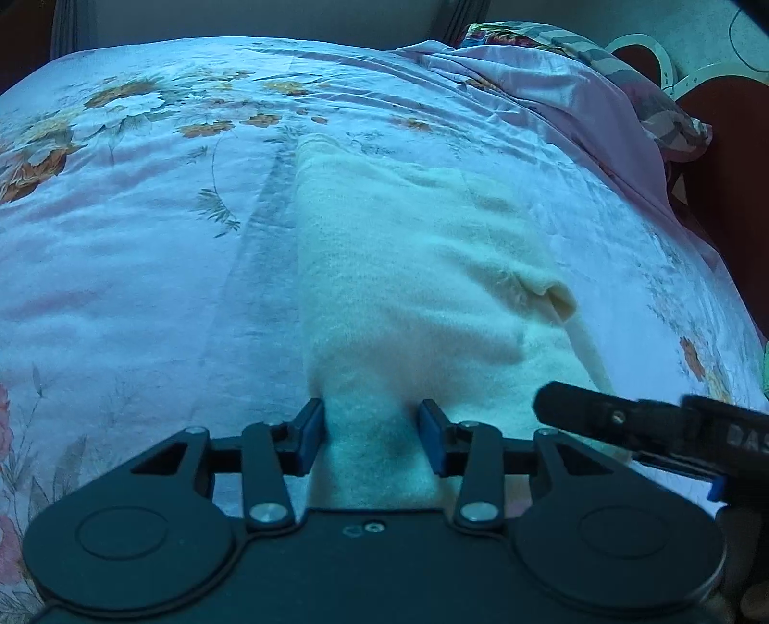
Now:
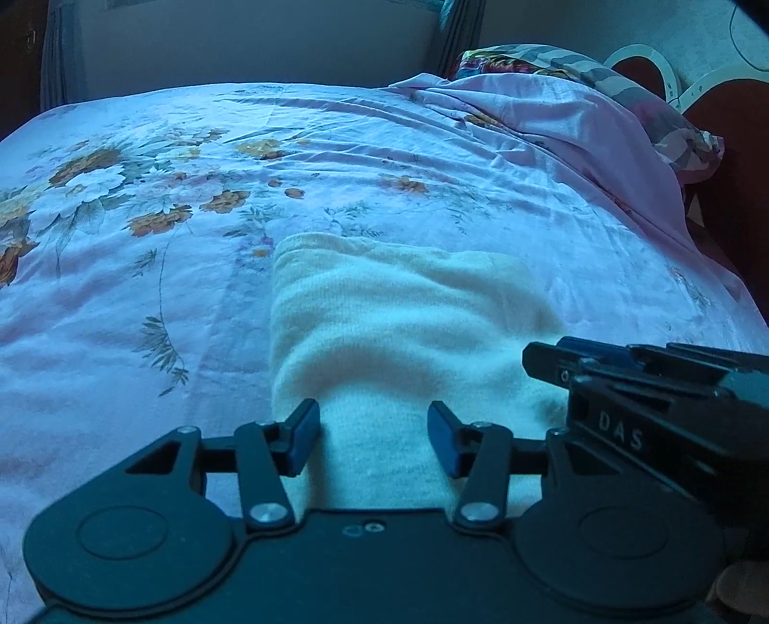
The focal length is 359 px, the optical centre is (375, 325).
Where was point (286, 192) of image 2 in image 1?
[312, 119]
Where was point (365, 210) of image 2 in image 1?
[379, 136]
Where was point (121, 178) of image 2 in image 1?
[161, 101]
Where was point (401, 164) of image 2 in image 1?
[409, 109]
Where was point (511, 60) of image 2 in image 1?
[513, 35]
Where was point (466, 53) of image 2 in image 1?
[473, 25]
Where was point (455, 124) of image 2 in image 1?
[457, 86]
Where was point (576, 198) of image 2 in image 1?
[562, 156]
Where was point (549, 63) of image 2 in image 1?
[550, 40]
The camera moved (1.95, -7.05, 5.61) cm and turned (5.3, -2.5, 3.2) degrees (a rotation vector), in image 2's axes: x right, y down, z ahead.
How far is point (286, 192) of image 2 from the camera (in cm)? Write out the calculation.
In image 1: (312, 119)
Lens distortion: too large to triangulate
Depth by eye ≈ 33.4 cm
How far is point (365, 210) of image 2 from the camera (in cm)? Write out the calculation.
In image 1: (379, 136)
Lens distortion: too large to triangulate
Depth by eye ≈ 32.9 cm
